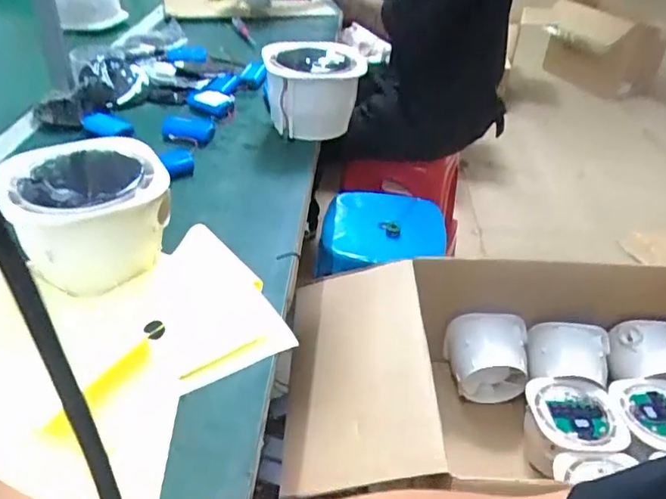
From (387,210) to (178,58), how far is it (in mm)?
538

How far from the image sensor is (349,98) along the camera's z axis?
75.9 centimetres

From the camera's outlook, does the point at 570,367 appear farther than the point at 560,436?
Yes

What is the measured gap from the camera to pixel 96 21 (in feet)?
3.278

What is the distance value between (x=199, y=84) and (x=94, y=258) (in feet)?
1.508

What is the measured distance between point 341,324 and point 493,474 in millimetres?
389

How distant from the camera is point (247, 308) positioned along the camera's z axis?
1.674 feet

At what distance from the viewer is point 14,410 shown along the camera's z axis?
20.13 inches

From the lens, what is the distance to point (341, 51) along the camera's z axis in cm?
76.0

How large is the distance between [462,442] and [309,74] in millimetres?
648

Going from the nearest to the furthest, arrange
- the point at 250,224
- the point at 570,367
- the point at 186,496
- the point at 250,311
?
the point at 186,496, the point at 250,311, the point at 250,224, the point at 570,367

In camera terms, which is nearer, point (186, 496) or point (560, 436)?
point (186, 496)

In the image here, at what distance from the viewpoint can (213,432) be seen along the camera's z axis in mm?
417

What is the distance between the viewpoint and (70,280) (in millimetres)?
499

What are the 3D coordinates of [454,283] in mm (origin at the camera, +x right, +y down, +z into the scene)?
(203, 56, 935)

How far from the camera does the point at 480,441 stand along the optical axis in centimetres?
94.8

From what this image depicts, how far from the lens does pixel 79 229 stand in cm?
46.7

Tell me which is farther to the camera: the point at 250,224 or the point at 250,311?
the point at 250,224

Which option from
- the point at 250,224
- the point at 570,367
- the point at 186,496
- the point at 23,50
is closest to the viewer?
the point at 186,496

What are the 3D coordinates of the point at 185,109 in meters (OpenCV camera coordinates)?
(-0.216, -0.206, 0.826)

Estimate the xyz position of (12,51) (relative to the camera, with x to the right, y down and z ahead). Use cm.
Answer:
(-46.3, -28.6, 81.5)

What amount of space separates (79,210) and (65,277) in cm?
7.6
